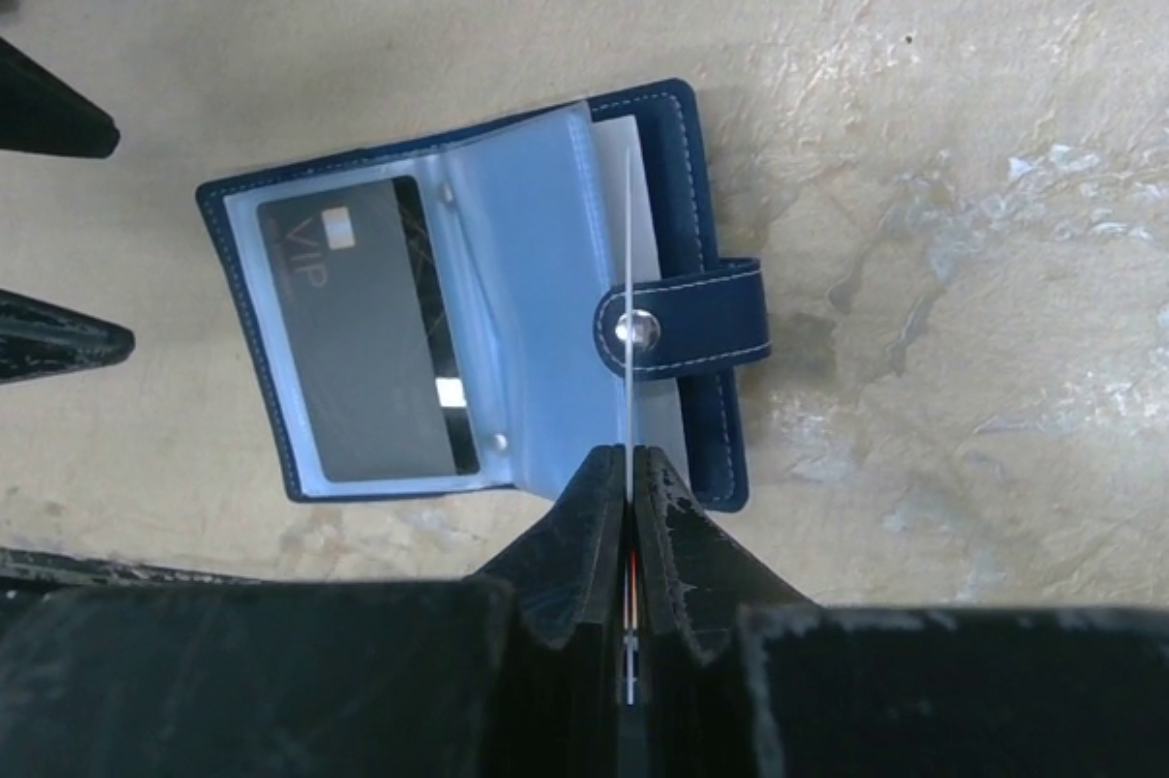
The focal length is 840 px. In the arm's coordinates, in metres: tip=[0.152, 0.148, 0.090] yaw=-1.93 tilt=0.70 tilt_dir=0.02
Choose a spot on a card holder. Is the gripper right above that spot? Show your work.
Card holder: at (498, 188)
Where the gripper would land: (702, 398)
Offset right in the picture: about -0.055 m
Offset up in the picture: about 0.049 m
Picture right, in the arm's axes = (cos(yaw), sin(yaw)) = (cos(-1.93), sin(-1.93)) = (-0.352, -0.936)
Picture up, in the arm's axes = (-sin(yaw), cos(yaw)) = (0.936, -0.352)
Move = offset right * picture right + offset up * picture up = -0.055 * (-0.352, -0.936) + 0.049 * (0.936, -0.352) = (0.065, 0.034) m
Goal = tip + move = (0.152, 0.148) + (0.065, 0.034) = (0.217, 0.182) m
Length of the move = sqrt(0.065^2 + 0.034^2) = 0.073 m
Lined up (within 0.02 m)? 0.073 >= 0.02, so no
